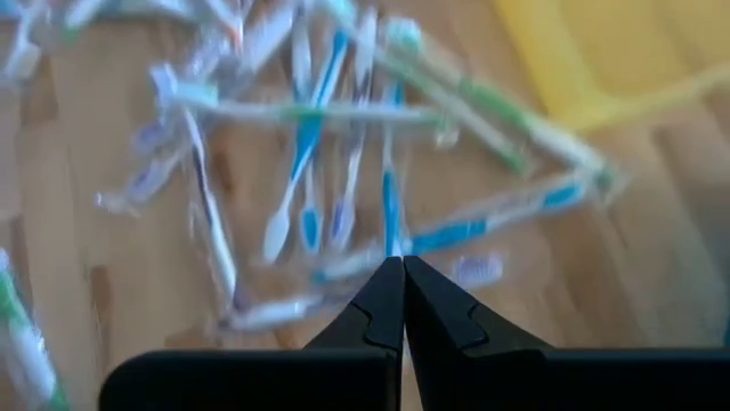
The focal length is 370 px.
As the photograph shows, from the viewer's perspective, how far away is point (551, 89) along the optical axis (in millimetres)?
249

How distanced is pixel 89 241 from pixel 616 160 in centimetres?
36.6

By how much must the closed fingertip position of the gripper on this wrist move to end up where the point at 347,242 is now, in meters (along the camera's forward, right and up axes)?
(0.131, -0.027, -0.006)

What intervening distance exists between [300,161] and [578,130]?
0.18 meters

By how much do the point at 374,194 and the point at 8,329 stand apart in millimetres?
268

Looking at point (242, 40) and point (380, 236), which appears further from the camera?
point (242, 40)

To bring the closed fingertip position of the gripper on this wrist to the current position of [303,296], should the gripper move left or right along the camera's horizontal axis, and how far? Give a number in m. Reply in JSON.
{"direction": "left", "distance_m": 0.054}

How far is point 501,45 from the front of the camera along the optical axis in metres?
0.26

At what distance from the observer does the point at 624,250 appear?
22.6 centimetres

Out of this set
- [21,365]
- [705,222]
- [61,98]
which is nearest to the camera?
[705,222]

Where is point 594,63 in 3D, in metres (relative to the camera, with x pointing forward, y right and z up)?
(0.250, 0.152, 0.097)

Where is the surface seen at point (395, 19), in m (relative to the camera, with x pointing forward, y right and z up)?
(0.265, 0.016, 0.134)

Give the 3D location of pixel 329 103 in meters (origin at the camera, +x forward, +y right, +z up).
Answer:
(0.256, -0.030, 0.071)

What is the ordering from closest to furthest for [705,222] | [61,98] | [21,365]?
[705,222]
[21,365]
[61,98]

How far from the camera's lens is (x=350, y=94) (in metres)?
0.26

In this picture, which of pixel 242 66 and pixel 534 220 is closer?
pixel 534 220

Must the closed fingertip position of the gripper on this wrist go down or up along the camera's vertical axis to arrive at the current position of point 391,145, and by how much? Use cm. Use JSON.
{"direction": "up", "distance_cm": 5.9}

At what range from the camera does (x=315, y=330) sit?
0.766ft

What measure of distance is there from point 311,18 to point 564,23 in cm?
17.9

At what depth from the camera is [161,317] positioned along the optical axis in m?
0.24

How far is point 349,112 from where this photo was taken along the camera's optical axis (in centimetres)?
25.3

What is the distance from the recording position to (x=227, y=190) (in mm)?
258

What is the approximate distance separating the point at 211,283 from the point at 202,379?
0.23 metres

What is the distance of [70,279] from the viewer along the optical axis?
0.26 meters

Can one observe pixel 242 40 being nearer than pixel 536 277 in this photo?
No

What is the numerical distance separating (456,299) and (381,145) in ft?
0.62

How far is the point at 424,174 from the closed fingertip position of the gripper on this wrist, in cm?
14.5
